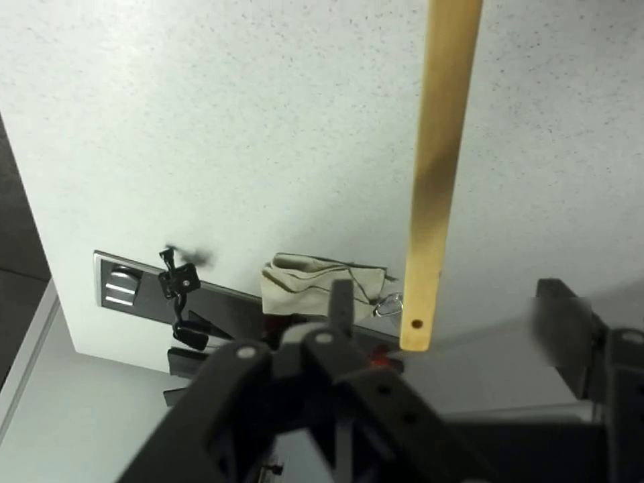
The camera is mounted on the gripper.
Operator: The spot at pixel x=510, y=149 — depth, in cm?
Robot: 33.6 cm
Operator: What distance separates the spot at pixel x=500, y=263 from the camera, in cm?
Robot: 49.7 cm
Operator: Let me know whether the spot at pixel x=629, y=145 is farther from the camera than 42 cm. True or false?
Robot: false
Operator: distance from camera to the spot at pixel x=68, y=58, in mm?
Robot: 334 mm
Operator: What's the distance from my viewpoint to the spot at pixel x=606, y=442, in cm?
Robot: 8.0 cm
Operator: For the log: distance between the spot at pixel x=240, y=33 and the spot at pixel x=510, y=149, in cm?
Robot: 19.3 cm
